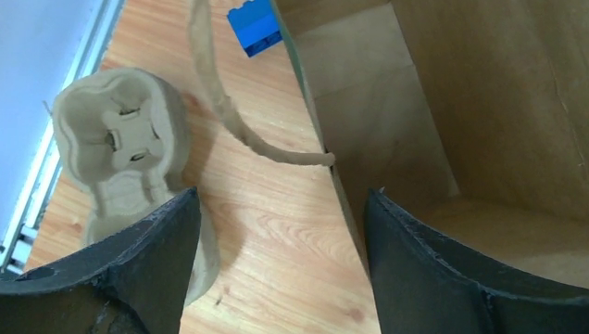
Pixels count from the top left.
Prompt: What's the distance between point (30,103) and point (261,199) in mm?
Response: 283 millimetres

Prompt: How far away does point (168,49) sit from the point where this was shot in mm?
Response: 421 millimetres

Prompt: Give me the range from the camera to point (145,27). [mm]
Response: 423 millimetres

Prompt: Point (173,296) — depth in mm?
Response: 114 millimetres

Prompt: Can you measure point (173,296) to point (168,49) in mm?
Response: 362 millimetres

